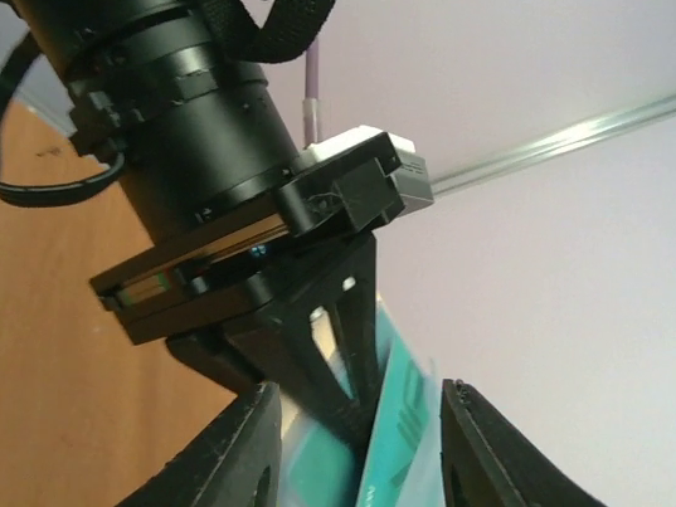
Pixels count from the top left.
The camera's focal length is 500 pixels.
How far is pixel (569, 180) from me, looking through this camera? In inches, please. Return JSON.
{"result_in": 29.4}
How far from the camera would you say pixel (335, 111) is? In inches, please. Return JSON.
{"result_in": 26.7}
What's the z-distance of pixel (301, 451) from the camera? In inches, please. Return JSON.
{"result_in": 6.2}
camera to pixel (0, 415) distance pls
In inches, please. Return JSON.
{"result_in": 15.3}
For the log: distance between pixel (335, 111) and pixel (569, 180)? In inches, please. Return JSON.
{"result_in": 14.9}
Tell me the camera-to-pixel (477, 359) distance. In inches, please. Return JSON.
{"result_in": 26.9}
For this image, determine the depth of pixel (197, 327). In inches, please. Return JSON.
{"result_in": 6.1}
